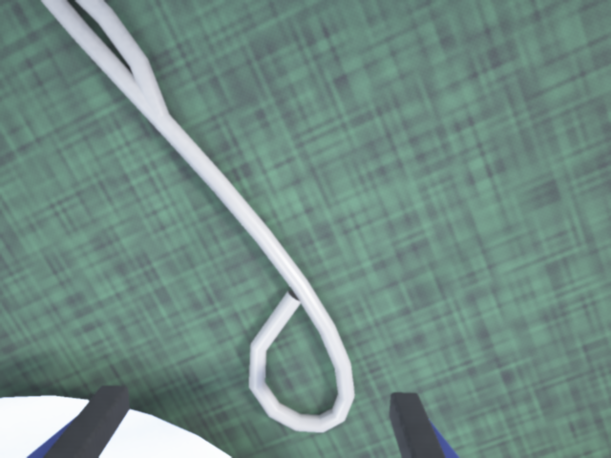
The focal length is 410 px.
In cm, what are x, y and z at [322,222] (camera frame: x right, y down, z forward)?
(0.5, -0.2, 13.3)

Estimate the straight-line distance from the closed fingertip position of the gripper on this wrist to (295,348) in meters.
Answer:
0.037

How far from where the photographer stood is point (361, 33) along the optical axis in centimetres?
12.1

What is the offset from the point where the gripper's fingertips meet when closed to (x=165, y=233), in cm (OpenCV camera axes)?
(-3.4, -4.3, 2.8)

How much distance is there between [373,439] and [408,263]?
6.7 centimetres

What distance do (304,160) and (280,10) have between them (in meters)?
0.044

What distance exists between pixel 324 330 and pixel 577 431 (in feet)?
0.326

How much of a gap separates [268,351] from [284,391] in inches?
0.65

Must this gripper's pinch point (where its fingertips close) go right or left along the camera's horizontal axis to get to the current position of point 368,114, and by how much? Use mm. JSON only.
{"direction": "right", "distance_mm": 31}

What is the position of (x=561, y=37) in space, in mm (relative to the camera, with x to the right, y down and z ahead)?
(74, -55, 119)

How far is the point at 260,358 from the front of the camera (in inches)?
5.46

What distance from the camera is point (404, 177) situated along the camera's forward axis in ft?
0.425

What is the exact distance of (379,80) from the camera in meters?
0.123

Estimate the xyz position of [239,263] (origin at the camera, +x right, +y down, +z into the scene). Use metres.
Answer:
(-0.022, 0.012, 0.137)

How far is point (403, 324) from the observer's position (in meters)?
0.140

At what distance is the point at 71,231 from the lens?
0.448 feet

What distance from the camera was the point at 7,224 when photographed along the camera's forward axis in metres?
0.137

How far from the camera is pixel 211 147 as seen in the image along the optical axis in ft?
0.424

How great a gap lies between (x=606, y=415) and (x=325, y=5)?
0.166 m

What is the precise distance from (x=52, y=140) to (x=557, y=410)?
7.56 inches

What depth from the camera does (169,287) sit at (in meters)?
0.140

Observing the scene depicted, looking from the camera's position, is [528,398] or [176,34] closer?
[176,34]
